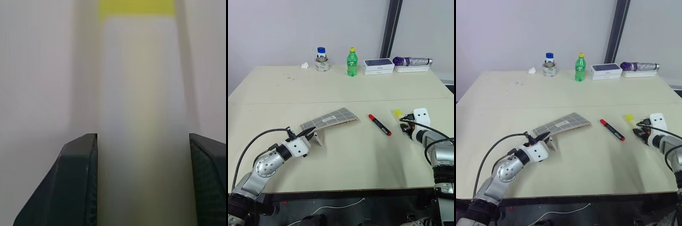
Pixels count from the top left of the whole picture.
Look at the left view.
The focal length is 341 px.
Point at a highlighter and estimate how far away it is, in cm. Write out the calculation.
Location: (141, 89)
Endpoints: (99, 116), (187, 116)
Size in pixels = 187 − 99 = 88 px
Physical size ≈ 2.4 cm
Depth = focal length × physical size ÷ size in pixels = 341 × 2.4 ÷ 88 = 9.3 cm
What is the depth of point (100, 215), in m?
0.080
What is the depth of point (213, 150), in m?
0.078
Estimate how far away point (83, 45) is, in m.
0.121
